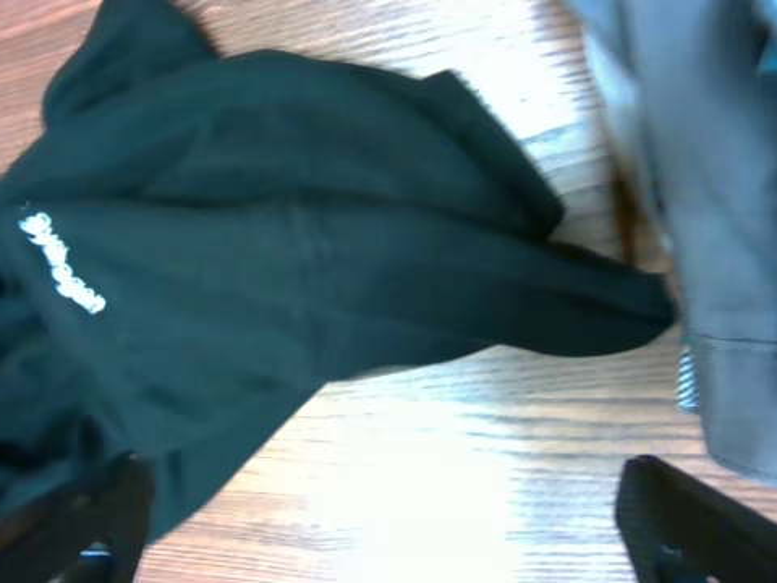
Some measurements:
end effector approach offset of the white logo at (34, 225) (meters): 0.156
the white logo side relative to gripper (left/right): left
